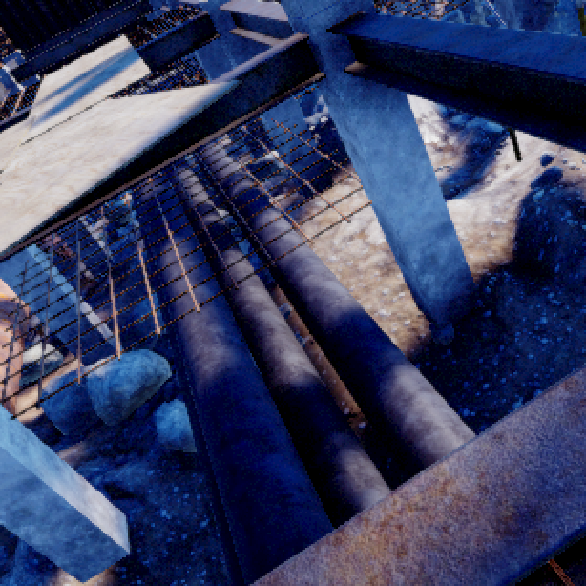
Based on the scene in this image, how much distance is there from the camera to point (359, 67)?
5.34 m

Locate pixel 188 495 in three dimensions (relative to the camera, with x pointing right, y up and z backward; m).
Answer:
(-1.36, -2.74, -8.33)

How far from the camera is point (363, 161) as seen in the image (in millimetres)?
6085

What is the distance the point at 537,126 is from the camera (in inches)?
123

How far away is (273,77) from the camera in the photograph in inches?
223

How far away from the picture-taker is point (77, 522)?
6.74 meters

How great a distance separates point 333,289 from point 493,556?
6189 millimetres

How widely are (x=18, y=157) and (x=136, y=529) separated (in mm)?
4802

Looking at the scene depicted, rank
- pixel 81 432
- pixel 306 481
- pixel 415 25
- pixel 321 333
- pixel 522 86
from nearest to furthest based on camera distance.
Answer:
pixel 522 86 → pixel 415 25 → pixel 306 481 → pixel 321 333 → pixel 81 432

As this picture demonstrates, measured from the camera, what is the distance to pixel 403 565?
47.5 inches

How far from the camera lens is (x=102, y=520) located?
7.04 meters

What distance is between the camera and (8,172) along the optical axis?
6.32m

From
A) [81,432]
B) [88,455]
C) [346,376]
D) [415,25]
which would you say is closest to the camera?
[415,25]

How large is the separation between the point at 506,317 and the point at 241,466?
3667mm

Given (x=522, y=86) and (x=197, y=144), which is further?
(x=197, y=144)

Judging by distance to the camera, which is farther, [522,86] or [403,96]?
[403,96]

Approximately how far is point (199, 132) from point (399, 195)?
6.68 feet

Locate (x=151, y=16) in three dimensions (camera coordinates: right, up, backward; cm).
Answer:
(-488, 986, -2312)

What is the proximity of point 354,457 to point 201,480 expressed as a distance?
3896 mm

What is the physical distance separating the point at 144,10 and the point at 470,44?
1748 cm

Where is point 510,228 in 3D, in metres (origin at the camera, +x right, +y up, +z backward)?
(2.85, 0.83, -7.69)

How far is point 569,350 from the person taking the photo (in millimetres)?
5934

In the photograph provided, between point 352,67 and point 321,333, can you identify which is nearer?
point 352,67
